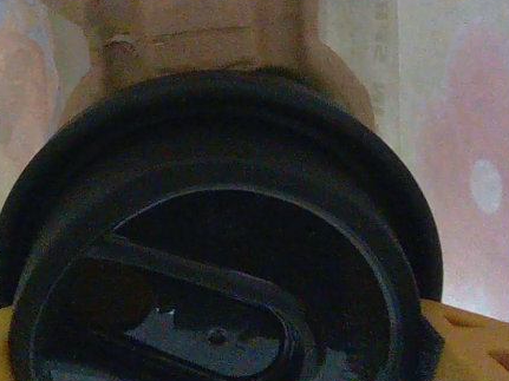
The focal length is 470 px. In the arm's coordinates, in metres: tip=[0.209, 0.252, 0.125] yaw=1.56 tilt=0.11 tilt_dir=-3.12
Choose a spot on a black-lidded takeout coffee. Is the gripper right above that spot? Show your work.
Black-lidded takeout coffee: at (213, 264)
Going straight down, the gripper lands at: (220, 328)
Gap right in the picture ≈ 0.000 m
Gap up in the picture ≈ 0.023 m
Picture right, in the arm's axes = (cos(yaw), sin(yaw)) = (cos(1.56), sin(1.56)) = (0.011, 1.000)
Picture up, in the arm's axes = (-sin(yaw), cos(yaw)) = (-1.000, 0.011)
Move = gap right × picture right + gap up × picture up = 0.000 × (0.011, 1.000) + 0.023 × (-1.000, 0.011) = (-0.023, 0.000) m
Goal = tip + move = (0.209, 0.252) + (-0.023, 0.000) = (0.186, 0.252) m
Length of the move = √((-0.023)² + 0.000²) = 0.023 m
Lined up (within 0.02 m)? 0.023 ≥ 0.02, so no
